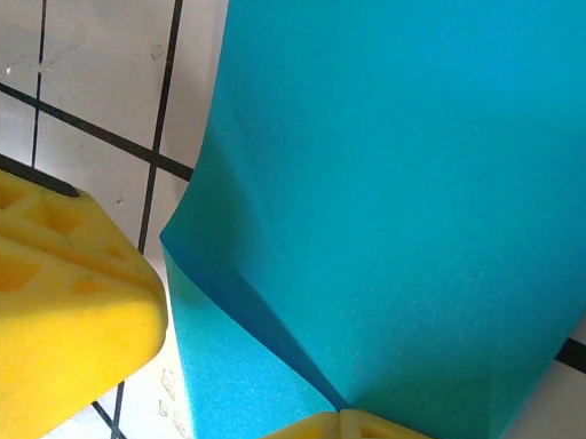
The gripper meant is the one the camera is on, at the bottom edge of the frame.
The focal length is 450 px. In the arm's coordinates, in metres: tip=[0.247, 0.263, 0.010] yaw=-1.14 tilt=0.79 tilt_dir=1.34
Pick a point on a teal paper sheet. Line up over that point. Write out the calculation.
Teal paper sheet: at (430, 169)
Where the gripper would land: (350, 430)
Error right in the picture ≈ 0.021 m
Error up in the picture ≈ 0.052 m
Picture right, in the arm's axes = (cos(yaw), sin(yaw)) = (cos(-1.14), sin(-1.14)) = (0.418, -0.909)
Picture up, in the arm's axes = (-sin(yaw), cos(yaw)) = (0.909, 0.418)
Move = error right × picture right + error up × picture up = 0.021 × (0.418, -0.909) + 0.052 × (0.909, 0.418) = (0.056, 0.003) m
Goal = tip + move = (0.247, 0.263) + (0.056, 0.003) = (0.303, 0.266) m
Distance to move = √(0.056² + 0.003²) = 0.056 m
Already lined up (within 0.02 m)? 0.056 ≥ 0.02, so no
